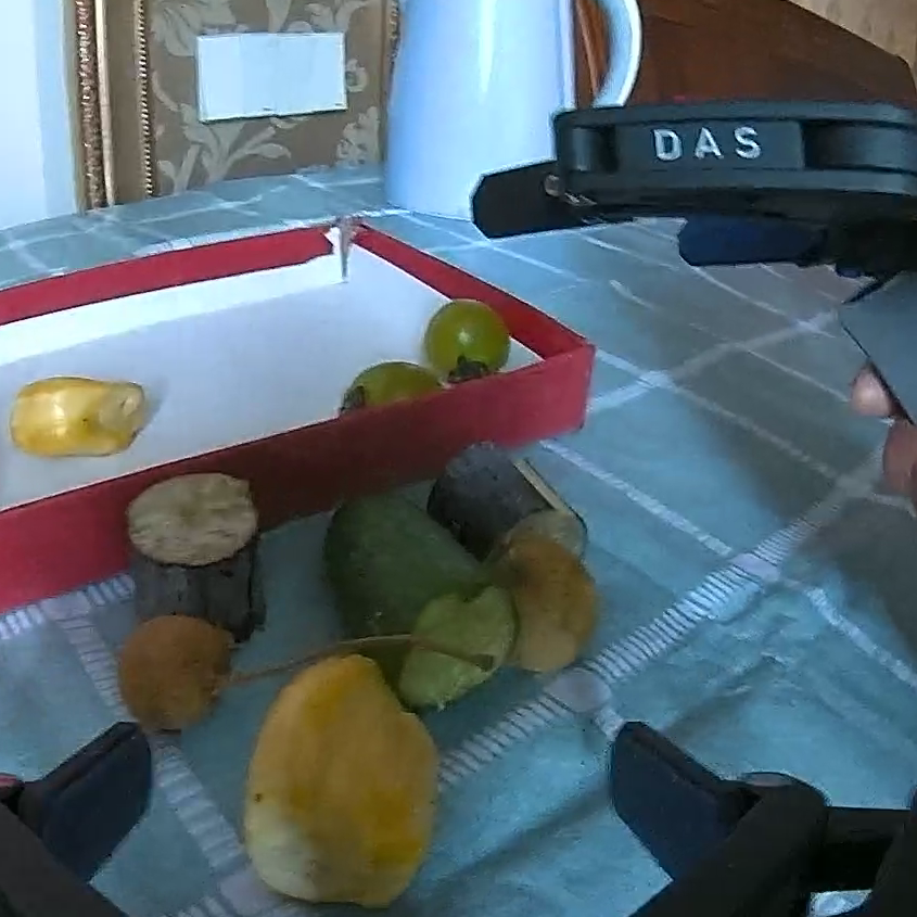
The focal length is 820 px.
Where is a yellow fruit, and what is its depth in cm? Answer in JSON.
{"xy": [344, 768], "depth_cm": 13.7}
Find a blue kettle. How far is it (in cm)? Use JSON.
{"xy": [483, 73], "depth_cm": 54.0}
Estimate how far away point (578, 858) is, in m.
0.155
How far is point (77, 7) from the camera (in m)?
0.565
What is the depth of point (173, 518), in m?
0.200
